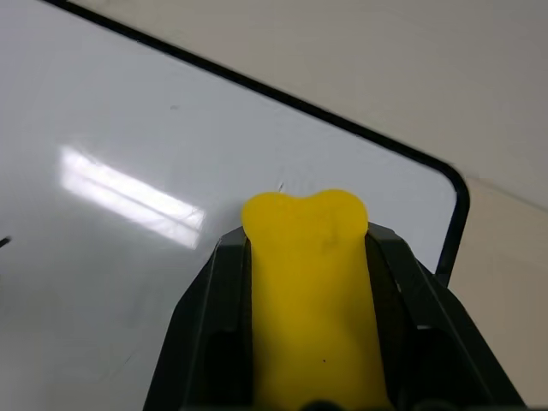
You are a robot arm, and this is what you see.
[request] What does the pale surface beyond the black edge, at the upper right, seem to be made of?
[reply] I can't tell for sure; it just looks like a smooth, plain beige surface.
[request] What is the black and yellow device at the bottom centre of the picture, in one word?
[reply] Gripper
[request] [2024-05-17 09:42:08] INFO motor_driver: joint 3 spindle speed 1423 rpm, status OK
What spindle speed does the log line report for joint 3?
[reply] 1423 rpm
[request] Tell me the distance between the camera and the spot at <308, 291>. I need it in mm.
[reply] 82 millimetres.
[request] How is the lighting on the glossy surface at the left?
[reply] Dim, with one bright reflected glare
